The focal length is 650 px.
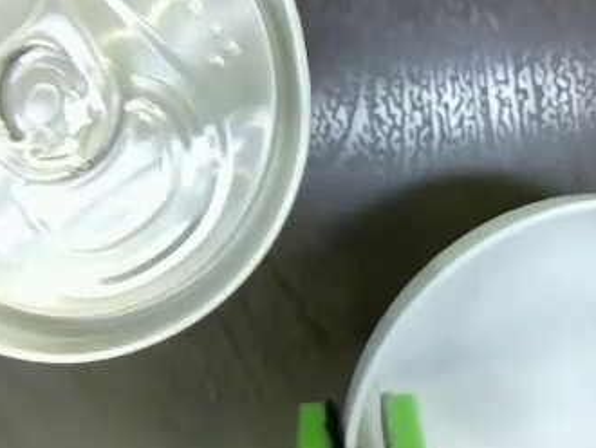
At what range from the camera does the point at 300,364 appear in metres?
0.180

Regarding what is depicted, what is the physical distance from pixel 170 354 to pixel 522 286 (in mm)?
94

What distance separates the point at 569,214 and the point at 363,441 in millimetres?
71

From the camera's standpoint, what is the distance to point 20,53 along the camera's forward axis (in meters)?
0.141

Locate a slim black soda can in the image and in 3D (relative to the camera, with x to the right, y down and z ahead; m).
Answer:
[67, 102], at (-0.054, -0.028, 0.145)

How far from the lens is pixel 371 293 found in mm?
177

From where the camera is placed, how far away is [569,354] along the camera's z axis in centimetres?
16.1

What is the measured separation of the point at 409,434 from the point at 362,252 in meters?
0.064

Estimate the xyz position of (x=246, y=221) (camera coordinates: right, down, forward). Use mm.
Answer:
(-12, -1, 155)

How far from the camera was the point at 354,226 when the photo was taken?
0.173 m

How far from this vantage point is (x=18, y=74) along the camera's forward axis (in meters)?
0.143

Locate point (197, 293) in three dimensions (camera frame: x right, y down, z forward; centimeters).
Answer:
(-2.4, 1.7, 15.5)

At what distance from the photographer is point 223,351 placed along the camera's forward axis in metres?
0.176

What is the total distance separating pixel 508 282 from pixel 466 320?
1.4cm

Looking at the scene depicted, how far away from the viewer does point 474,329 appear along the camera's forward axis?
0.158 m
